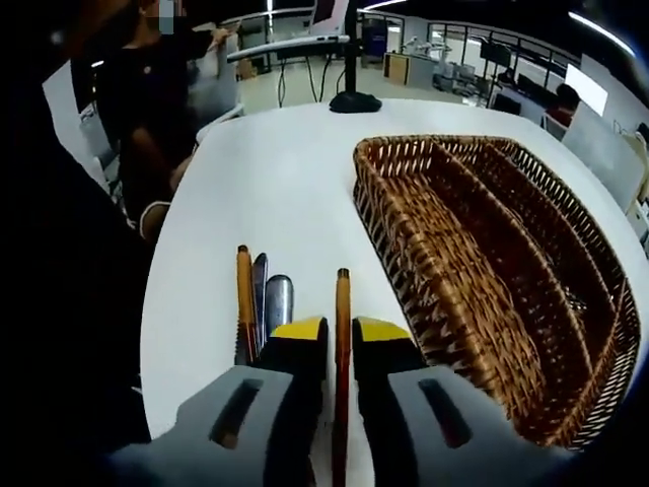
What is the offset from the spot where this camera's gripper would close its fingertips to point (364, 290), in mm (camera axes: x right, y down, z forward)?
(8, -12, 9)

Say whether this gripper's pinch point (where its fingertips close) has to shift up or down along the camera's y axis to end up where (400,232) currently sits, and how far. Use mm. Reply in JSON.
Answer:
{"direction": "up", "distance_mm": 52}

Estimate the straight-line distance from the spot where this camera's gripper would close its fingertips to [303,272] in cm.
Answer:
4.5

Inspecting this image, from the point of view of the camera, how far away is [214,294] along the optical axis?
13.2cm

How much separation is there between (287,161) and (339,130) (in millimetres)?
110

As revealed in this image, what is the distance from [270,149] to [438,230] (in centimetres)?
23.0

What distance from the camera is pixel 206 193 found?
0.21 meters

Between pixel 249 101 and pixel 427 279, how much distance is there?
3946 millimetres

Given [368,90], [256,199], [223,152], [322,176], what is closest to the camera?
[256,199]

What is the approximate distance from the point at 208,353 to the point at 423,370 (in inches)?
4.98

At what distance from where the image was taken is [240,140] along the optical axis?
0.30 meters

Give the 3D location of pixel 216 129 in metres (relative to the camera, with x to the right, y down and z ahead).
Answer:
(-0.241, -0.196, 0.354)

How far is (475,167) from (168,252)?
34.2 centimetres

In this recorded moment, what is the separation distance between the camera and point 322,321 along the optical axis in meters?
0.10

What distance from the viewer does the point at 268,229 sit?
0.17 m

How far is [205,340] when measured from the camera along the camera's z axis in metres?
0.11

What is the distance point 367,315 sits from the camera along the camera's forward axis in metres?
0.13

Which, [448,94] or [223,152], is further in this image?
[448,94]

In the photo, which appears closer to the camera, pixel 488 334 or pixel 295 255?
pixel 488 334

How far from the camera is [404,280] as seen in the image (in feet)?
0.40

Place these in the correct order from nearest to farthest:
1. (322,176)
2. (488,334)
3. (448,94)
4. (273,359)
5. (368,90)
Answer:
(273,359) → (488,334) → (322,176) → (368,90) → (448,94)

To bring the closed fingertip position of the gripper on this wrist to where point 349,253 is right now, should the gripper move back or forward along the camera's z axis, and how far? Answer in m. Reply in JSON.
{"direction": "forward", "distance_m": 0.030}

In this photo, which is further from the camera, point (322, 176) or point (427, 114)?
point (427, 114)

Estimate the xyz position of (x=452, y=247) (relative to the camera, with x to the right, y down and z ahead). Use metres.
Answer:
(0.093, 0.017, 0.152)

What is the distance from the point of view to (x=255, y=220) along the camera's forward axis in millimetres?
181

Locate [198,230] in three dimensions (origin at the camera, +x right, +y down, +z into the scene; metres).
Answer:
(-0.130, 0.005, 0.174)

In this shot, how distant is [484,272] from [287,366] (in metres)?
0.15
